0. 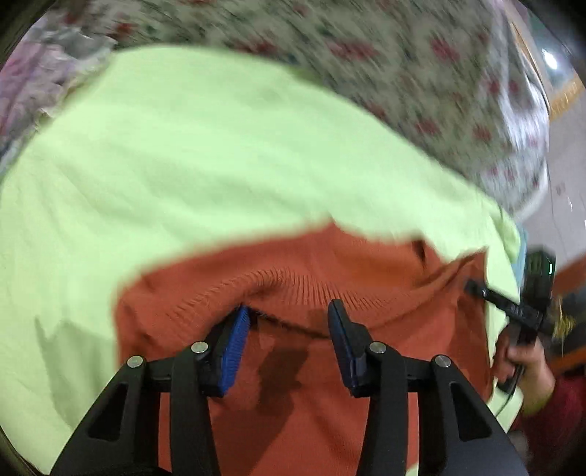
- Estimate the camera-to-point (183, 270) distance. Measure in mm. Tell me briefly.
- Close to 125 millimetres.
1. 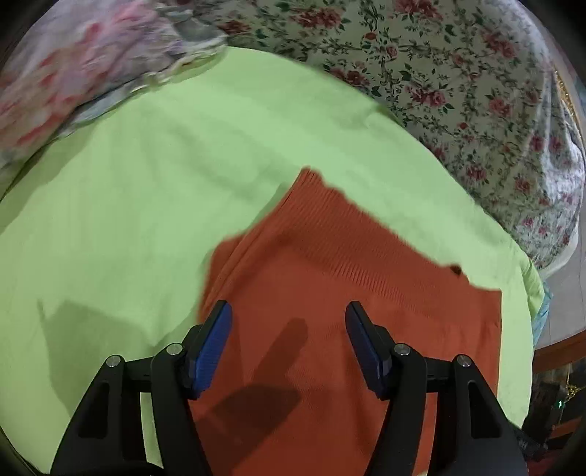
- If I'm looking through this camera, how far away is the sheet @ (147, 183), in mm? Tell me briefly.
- It's 145 millimetres away.
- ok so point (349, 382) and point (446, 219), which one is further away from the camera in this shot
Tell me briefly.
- Point (446, 219) is further away.
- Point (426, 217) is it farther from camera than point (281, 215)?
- yes
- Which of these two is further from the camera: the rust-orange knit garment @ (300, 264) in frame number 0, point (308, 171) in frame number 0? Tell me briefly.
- It would be point (308, 171) in frame number 0.
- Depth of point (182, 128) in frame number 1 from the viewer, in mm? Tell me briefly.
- Depth: 161 millimetres.
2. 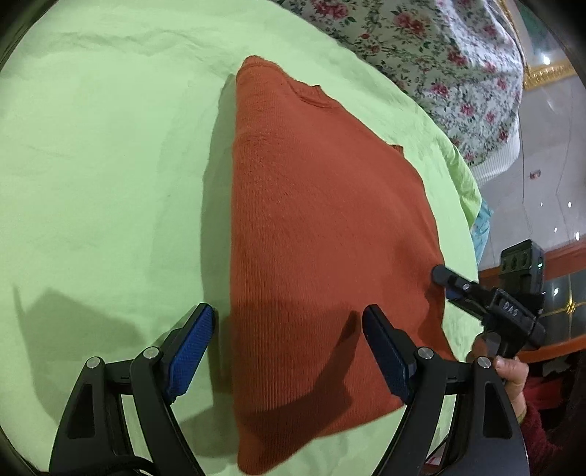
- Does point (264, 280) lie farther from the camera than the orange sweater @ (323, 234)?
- no
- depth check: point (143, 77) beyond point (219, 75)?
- no
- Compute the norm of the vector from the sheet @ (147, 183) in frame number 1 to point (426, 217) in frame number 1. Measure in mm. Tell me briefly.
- Best guess: 299 millimetres.
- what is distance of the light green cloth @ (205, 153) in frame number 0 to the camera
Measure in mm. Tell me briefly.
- Somewhere near 149 millimetres.
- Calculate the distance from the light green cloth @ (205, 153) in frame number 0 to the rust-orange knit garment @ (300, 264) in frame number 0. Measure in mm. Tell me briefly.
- Roughly 106 millimetres in a straight line.
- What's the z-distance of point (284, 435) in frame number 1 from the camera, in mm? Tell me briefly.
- Looks like 122 millimetres.
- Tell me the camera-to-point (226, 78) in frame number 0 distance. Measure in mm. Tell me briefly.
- Maybe 160 millimetres.
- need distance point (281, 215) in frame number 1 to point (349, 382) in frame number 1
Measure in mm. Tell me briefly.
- Just about 138 millimetres.
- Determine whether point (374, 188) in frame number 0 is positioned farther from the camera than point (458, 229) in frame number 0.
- no
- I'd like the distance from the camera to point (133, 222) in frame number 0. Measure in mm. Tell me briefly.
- Maybe 122 millimetres.
